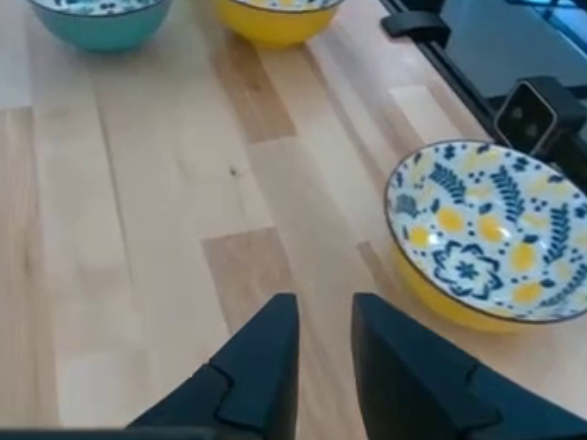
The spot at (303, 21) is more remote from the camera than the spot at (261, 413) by 0.358 m.
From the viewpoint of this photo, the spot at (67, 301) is 0.291 m away.
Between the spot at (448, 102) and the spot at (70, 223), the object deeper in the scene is the spot at (448, 102).
